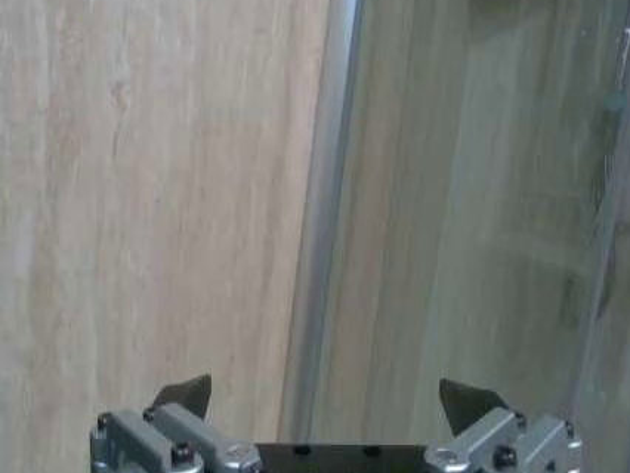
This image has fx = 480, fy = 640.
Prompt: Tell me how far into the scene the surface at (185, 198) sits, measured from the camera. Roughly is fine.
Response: 52 cm

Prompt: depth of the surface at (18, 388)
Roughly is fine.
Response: 39 cm

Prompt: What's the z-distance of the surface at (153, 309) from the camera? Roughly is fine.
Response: 50 cm

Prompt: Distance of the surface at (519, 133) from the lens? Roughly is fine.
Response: 61 cm

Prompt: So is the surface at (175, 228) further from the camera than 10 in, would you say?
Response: Yes

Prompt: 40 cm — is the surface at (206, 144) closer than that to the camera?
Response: No

